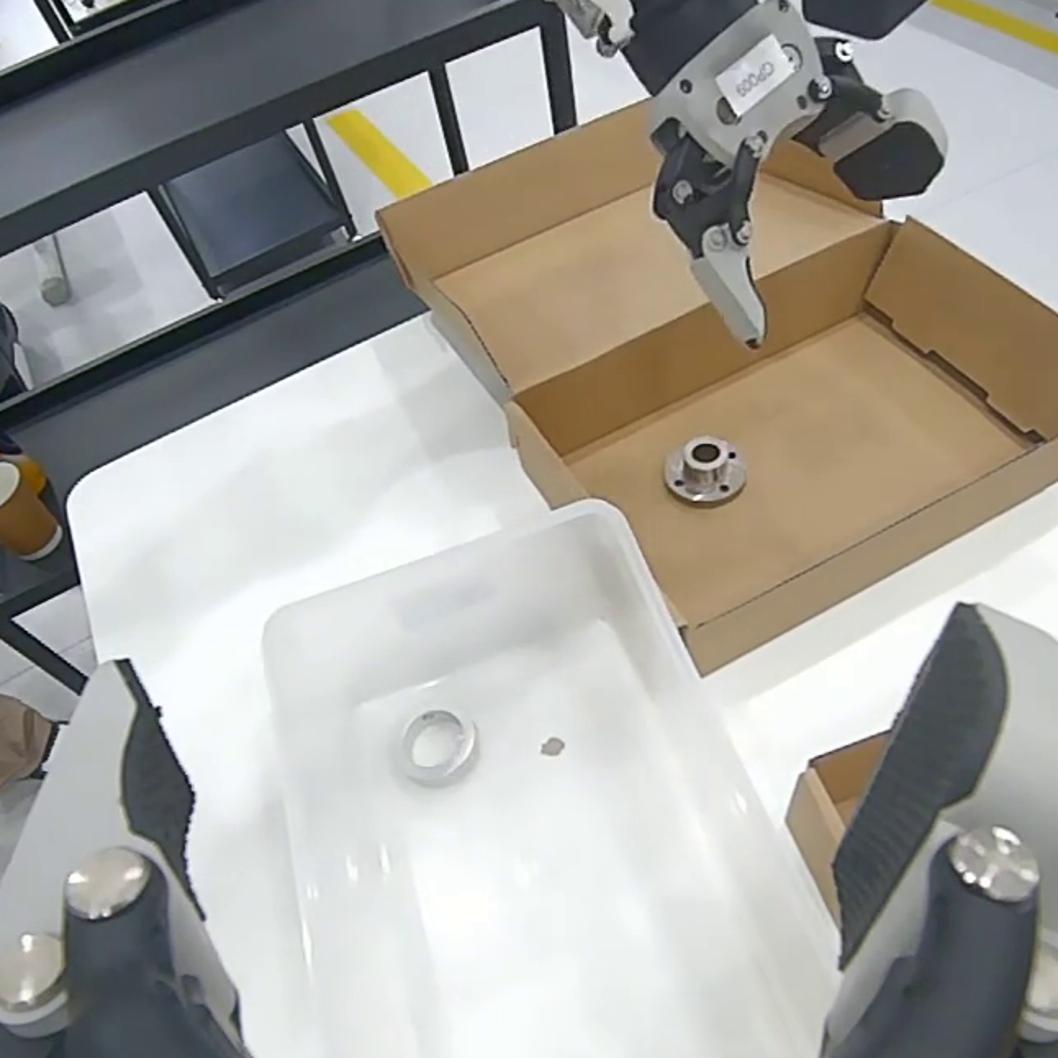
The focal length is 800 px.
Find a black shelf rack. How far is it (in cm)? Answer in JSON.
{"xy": [36, 195], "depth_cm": 63.8}
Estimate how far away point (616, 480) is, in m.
0.54
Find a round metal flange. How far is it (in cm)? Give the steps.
Location: (706, 469)
Opposite edges: (664, 471), (747, 471)
Size in pixels = 747 - 664 = 83 px
Physical size ~ 5.5 cm
Depth = focal length * physical size / size in pixels = 800 * 5.5 / 83 = 53.0 cm
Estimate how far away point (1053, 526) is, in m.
0.47
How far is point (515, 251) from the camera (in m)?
0.65
